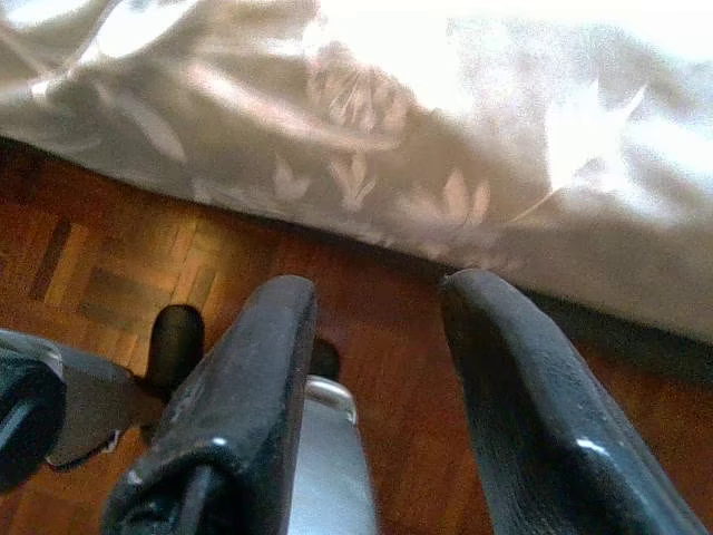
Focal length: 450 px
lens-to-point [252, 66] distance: 246mm
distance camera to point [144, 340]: 655mm
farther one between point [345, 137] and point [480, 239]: point [480, 239]
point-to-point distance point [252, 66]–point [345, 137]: 65mm
